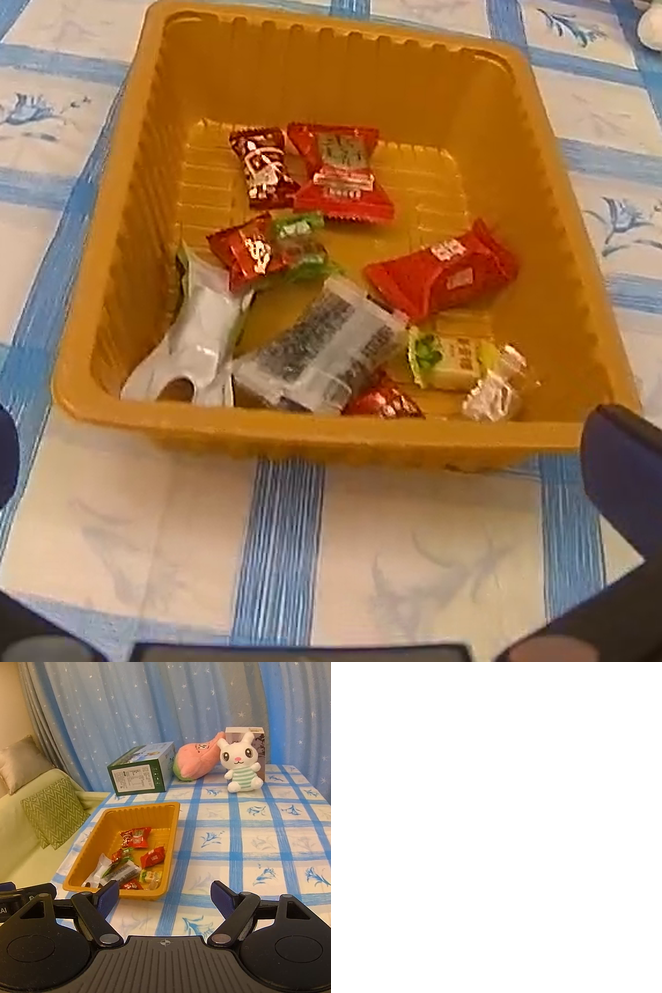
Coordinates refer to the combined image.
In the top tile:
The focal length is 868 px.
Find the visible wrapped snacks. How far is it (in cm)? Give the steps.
Location: (326, 354)
Edge pixels: (292, 326), (359, 394)
Size in pixels = √((359 − 292)² + (394 − 326)²) = 95 px
Real size ≈ 4.0 cm
Distance from the camera = focal length × real size / size in pixels = 868 × 4.0 / 95 = 36.5 cm
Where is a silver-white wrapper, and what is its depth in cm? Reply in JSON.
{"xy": [192, 339], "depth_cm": 34.8}
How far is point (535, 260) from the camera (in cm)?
39.5
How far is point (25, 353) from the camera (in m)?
0.36
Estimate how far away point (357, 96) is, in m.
0.49
